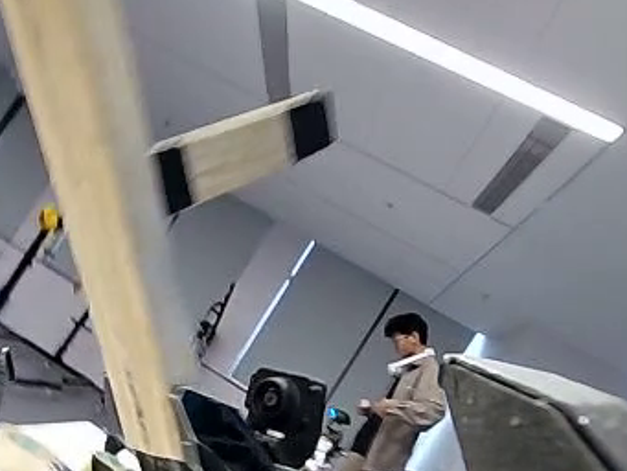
From the camera, how far is point (118, 72)? In cm, please. Roughly is fine. Return JSON.
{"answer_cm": 19}

So how far away from us is point (70, 102) in this picture? In cm, please. Roughly is fine. Return JSON.
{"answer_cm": 18}

what is distance between point (118, 72) and point (591, 403)
In cm, please. Roughly is fine. Return JSON.
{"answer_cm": 17}

Along the viewing direction, how far away is point (78, 61)? In cm, please. Roughly is fine. Return JSON.
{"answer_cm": 17}

Distance of point (591, 403) from the lens? In cm, please. Roughly is fine. Return JSON.
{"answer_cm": 7}

Tell me if point (125, 264) is beyond 40 centimetres from the camera. Return JSON.
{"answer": false}

Let me know the depth of point (199, 431). In cm, please. Roughly is fine. Return JSON.
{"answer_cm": 20}

